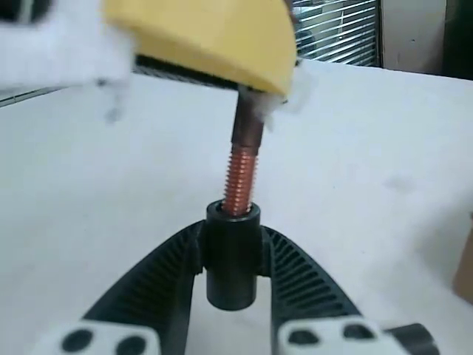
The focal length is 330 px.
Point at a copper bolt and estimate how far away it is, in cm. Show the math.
Location: (247, 134)
Edges: (235, 216), (251, 102)
Span in the image = √((251 - 235)² + (216 - 102)²) = 115 px
Physical span ≈ 3.8 cm
Depth = focal length × physical span / span in the image = 330 × 3.8 / 115 = 10.9 cm
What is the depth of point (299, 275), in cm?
9.7
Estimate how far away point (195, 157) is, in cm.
29.6
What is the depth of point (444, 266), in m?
0.170
